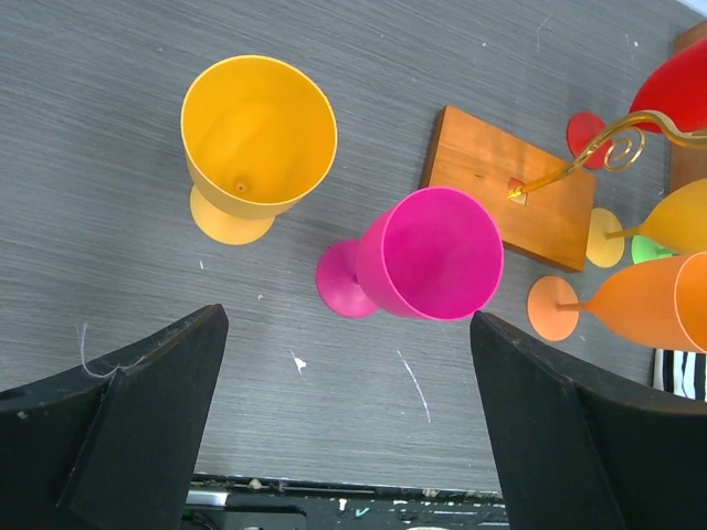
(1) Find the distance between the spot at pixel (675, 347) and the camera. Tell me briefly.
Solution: 13.5 inches, roughly.
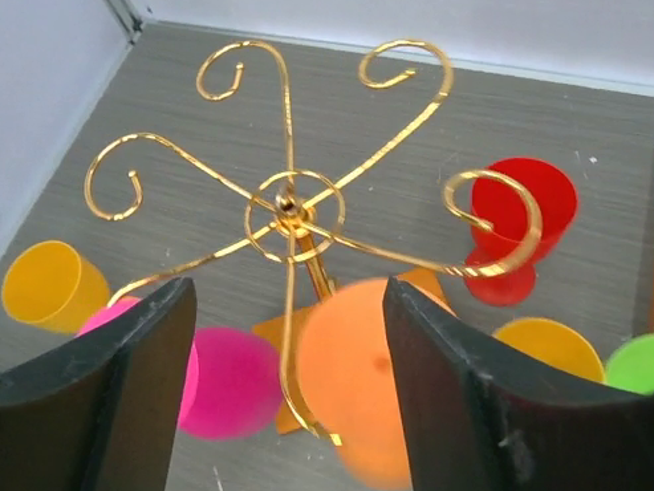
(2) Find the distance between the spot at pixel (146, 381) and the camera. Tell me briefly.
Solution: 4.0 inches, roughly.
